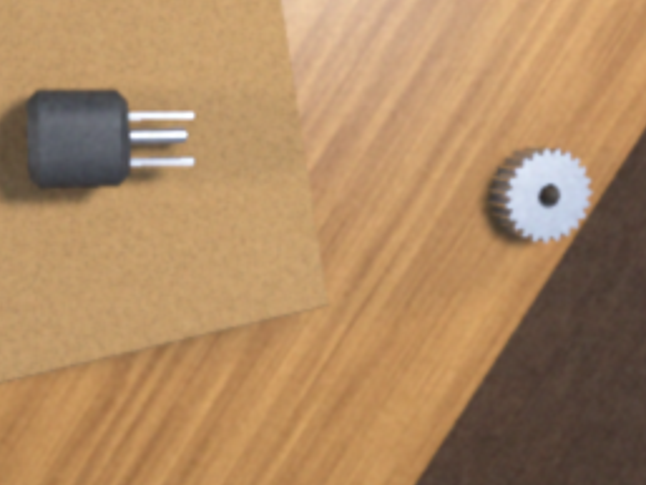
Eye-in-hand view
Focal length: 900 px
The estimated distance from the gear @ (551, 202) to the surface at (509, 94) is 43mm.
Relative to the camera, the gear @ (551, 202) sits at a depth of 347mm.
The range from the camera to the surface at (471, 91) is 340mm.
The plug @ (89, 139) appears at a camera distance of 230mm.
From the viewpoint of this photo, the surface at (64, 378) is 307mm away.
